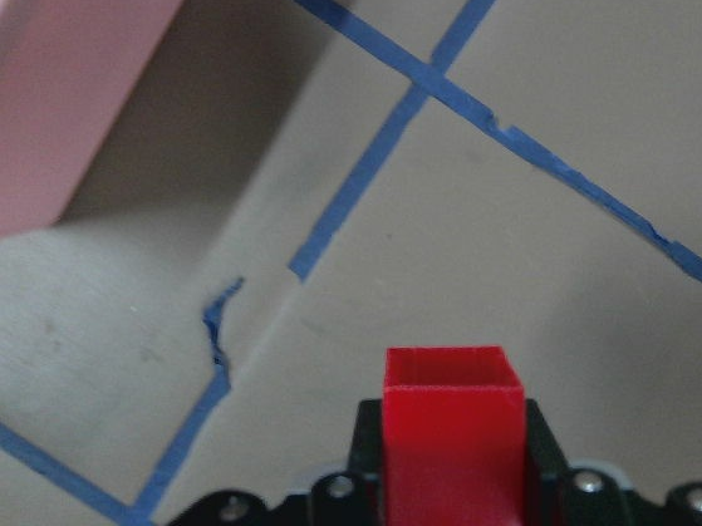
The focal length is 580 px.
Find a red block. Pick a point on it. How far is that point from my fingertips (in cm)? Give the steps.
Where the fingertips would meet: at (448, 439), depth ≈ 16.0 cm
Red block: at (453, 401), depth ≈ 13.7 cm
Forward = object depth - fingertip depth = 13.7 - 16.0 = -2.3 cm
Right of the fingertips ≈ 0.0 cm
Down from the fingertips ≈ -1.8 cm
Total distance = sqrt(forward^2 + right^2 + down^2) = sqrt((-2.3)^2 + 0.0^2 + (-1.8)^2) = 2.9 cm
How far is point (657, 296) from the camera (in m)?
0.261
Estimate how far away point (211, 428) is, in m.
0.260
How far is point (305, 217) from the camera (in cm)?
25.6
